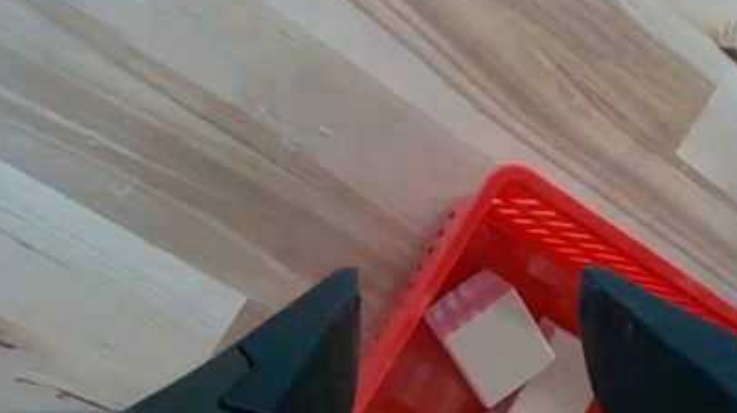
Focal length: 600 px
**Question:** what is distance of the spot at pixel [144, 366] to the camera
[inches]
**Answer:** 8.3in

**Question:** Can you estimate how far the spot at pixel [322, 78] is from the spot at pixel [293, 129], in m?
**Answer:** 0.020m

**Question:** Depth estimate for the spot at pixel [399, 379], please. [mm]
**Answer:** 222mm

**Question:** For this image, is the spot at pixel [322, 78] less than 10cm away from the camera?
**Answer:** nope

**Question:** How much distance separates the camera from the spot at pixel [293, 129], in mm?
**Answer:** 207mm

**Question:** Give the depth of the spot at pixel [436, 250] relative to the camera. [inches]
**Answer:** 7.2in

